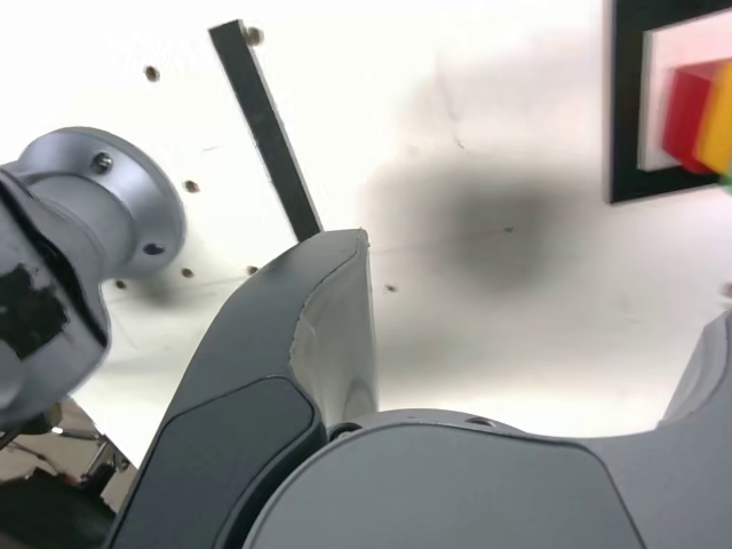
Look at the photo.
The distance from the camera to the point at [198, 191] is 284 mm.
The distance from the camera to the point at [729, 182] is 191 mm.
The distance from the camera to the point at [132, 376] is 399 mm.
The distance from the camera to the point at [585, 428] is 369 mm.
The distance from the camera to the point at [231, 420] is 70 mm.
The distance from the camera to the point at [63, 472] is 1371 mm.
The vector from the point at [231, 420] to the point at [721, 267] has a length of 316 mm.
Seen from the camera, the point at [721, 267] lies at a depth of 272 mm.
